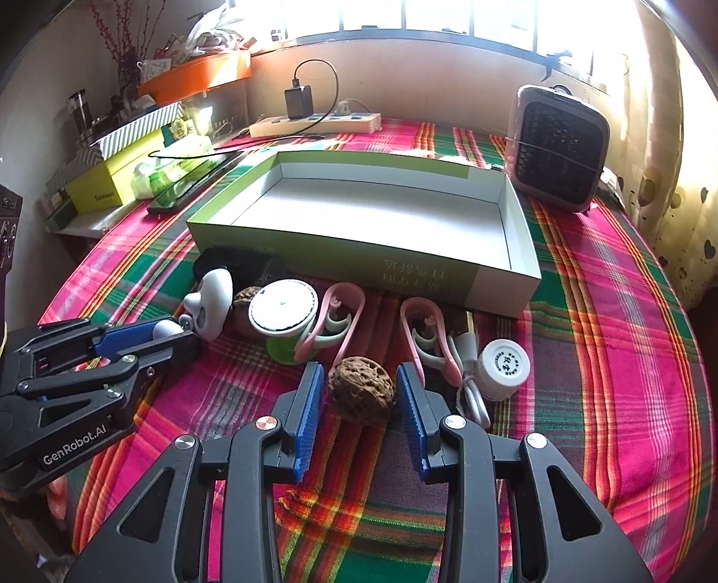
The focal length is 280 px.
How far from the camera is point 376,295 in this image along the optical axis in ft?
0.547

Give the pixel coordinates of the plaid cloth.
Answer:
(628, 359)

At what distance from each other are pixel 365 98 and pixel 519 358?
23.86 inches

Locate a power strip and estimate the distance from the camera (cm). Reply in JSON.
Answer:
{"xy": [314, 123], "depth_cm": 40.9}

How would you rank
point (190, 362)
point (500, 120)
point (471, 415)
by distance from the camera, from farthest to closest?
point (500, 120) > point (190, 362) > point (471, 415)

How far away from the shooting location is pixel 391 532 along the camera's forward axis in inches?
3.26

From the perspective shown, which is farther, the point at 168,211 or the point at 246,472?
the point at 168,211

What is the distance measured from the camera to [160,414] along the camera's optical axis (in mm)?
118

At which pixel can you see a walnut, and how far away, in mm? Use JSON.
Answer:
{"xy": [361, 390], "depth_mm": 99}

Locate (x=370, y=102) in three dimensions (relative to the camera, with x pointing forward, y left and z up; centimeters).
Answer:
(49.3, -3.0, 43.6)

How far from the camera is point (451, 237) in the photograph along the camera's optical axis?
0.202 meters

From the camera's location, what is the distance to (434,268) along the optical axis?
14.2 centimetres

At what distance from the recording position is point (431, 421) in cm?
7.7

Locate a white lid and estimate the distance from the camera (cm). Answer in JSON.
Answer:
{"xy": [283, 323], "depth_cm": 11.9}

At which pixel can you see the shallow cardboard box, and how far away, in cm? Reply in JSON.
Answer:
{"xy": [287, 251], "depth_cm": 16.5}

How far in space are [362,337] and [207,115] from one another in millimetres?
607

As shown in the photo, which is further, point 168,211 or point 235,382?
point 168,211

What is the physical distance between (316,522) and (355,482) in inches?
1.00

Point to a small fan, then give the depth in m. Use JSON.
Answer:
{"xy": [561, 148], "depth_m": 0.192}

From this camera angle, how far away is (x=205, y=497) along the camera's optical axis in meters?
0.054

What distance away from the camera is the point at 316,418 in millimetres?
92

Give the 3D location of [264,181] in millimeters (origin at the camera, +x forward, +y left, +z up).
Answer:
(258, 96, 124)

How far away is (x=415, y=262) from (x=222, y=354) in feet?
0.395
